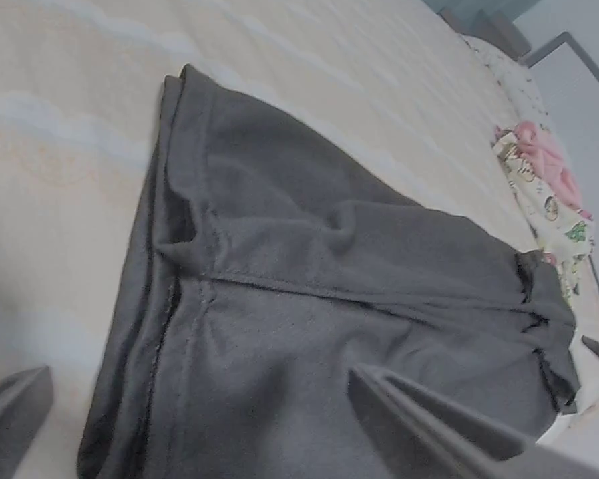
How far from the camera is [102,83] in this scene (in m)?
0.124

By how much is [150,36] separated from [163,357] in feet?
0.524

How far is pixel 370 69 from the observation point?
349mm

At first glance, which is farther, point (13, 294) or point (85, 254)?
point (85, 254)

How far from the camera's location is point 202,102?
0.492 feet

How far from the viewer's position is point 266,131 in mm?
171

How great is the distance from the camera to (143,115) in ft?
0.435

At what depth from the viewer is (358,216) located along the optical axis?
0.203m

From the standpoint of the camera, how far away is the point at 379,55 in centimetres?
40.0

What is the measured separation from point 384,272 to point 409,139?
180 mm

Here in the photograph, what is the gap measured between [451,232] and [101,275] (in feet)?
0.845

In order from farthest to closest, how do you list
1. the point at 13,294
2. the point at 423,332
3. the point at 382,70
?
the point at 382,70 → the point at 423,332 → the point at 13,294

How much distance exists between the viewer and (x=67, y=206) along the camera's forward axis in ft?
0.322

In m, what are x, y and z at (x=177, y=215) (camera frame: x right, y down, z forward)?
(-0.045, -0.009, 0.124)

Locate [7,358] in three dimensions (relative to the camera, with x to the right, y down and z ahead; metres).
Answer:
(-0.077, 0.036, 0.071)

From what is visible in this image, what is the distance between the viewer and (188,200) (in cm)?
12.6

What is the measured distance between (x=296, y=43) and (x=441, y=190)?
0.622 feet

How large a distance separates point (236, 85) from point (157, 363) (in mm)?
153

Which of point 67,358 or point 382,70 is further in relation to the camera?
point 382,70

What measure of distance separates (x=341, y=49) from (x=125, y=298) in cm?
31.5

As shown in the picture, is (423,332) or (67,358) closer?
(67,358)

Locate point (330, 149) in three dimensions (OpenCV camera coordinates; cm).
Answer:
(1.9, -5.2, 20.3)

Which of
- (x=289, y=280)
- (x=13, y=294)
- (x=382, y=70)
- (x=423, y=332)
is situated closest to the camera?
(x=13, y=294)
